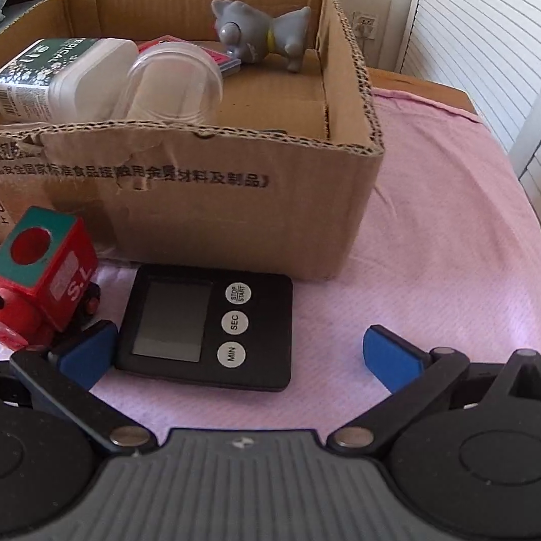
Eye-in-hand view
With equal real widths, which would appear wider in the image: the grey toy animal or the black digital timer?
The black digital timer
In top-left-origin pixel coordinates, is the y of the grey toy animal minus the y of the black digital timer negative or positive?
Negative
